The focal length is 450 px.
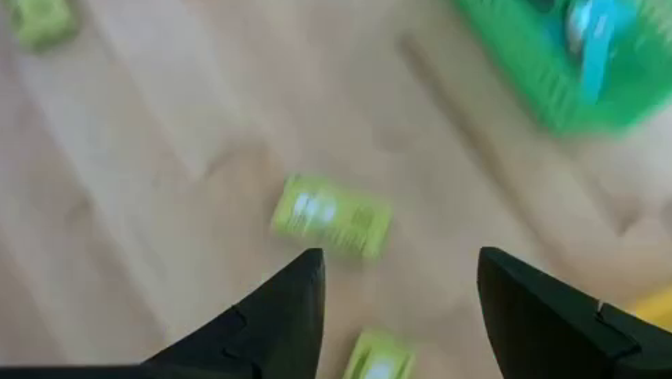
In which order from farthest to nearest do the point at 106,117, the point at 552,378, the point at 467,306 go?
1. the point at 106,117
2. the point at 467,306
3. the point at 552,378

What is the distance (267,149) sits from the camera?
237 millimetres

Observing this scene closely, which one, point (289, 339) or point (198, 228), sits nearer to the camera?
point (289, 339)

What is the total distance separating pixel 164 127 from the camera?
24.0 centimetres

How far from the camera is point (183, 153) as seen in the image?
0.779ft

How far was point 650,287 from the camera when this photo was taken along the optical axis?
219 mm

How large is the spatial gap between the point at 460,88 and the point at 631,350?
0.202 m

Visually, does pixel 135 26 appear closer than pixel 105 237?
No

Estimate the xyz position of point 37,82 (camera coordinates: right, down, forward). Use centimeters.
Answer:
(-15.6, -5.6, 24.6)

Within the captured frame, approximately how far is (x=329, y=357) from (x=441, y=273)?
0.225ft

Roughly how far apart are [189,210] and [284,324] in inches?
6.89

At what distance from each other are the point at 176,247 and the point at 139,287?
1.01 inches

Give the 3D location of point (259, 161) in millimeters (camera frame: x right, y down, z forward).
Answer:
(-39, -14, 236)

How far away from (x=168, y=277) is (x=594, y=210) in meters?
0.221

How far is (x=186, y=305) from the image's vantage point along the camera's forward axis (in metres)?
0.223

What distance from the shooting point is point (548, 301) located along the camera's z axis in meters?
0.073

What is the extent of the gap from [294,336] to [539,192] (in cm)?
19.4

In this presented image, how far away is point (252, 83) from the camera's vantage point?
244 mm

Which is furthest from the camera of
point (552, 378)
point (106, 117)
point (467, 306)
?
point (106, 117)

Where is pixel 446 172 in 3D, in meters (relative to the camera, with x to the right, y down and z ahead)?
(0.058, -0.009, 0.233)

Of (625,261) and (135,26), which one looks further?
(135,26)

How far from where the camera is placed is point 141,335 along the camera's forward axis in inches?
8.68

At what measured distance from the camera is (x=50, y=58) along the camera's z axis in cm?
24.9
